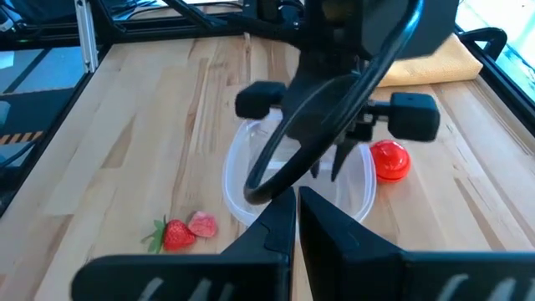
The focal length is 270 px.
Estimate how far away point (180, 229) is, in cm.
30.1
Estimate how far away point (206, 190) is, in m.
0.356
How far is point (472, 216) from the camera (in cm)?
31.5
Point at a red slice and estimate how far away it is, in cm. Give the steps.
Pixel: (203, 226)
Opposite edges: (188, 224), (216, 224)
Size in pixels = 216 - 188 = 28 px
Actual size ≈ 3.2 cm
Depth = focal length * actual size / size in pixels = 270 * 3.2 / 28 = 30.9 cm
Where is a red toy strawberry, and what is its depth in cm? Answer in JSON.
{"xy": [173, 237], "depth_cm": 29.6}
